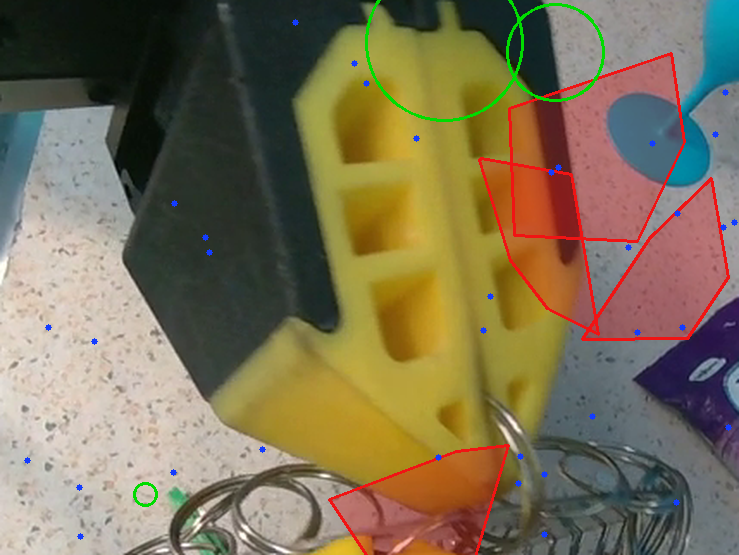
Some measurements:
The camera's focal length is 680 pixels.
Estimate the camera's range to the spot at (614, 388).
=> ~34.3 centimeters
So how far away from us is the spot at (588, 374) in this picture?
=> ~34.3 centimeters
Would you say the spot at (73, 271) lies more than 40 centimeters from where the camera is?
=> no
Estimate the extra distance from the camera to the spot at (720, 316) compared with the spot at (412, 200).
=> ~29.5 centimeters
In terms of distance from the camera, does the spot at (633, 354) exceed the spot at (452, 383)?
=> yes
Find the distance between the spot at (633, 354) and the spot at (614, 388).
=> ~2.5 centimeters
